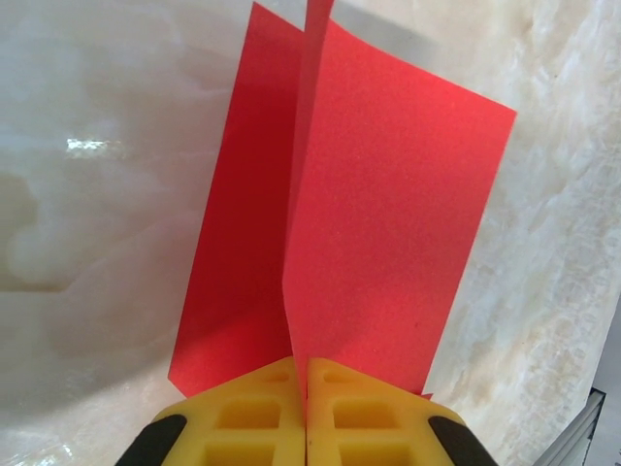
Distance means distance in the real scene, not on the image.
The spot at (x=261, y=85) is how far from the spot at (x=566, y=226)?
Answer:
Roughly 26.7cm
Taking the spot at (x=261, y=85) as the reference, how far behind it is the spot at (x=566, y=226) in depth?
Answer:
Roughly 17.5cm
Which one is closer up, the spot at (x=98, y=159) or the spot at (x=259, y=262)?
Answer:
The spot at (x=98, y=159)
What depth would a depth sensor at the camera report for the spot at (x=241, y=149)?
Answer:
Roughly 9.7cm
How far is the spot at (x=47, y=435) from where the picture was taken?
Answer:
Roughly 8.5cm
What's the distance to the spot at (x=266, y=36) from the camera position?
Answer:
Roughly 9.4cm
